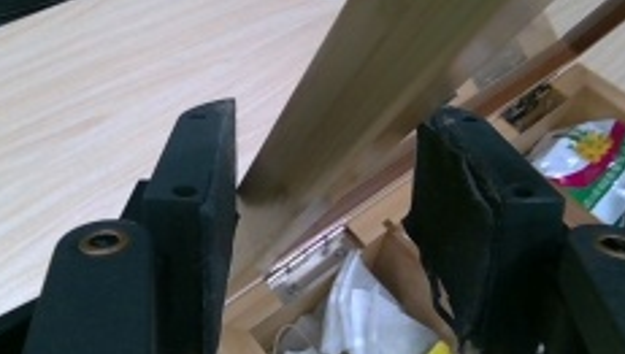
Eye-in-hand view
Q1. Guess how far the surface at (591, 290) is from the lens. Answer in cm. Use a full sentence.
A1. From where the picture was taken, the surface at (591, 290) is about 6.7 cm away.

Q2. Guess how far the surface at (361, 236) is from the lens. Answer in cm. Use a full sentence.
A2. From where the picture was taken, the surface at (361, 236) is about 22.6 cm away.

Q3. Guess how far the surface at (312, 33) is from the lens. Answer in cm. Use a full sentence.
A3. From where the picture was taken, the surface at (312, 33) is about 40.8 cm away.

